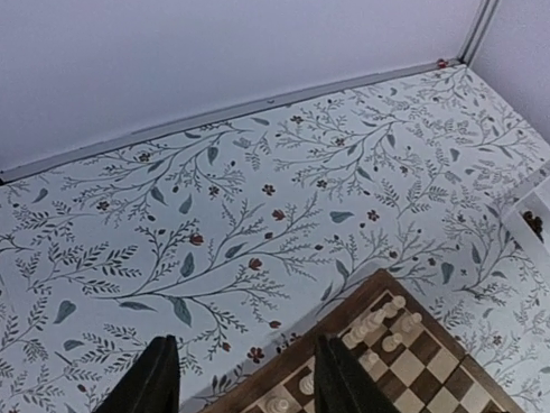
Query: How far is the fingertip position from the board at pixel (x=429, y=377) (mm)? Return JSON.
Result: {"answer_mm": 338}
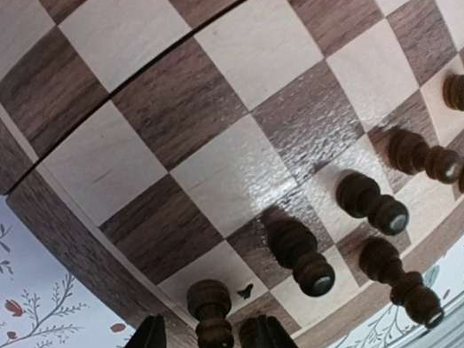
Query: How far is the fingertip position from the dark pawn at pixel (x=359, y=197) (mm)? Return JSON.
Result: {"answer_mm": 66}
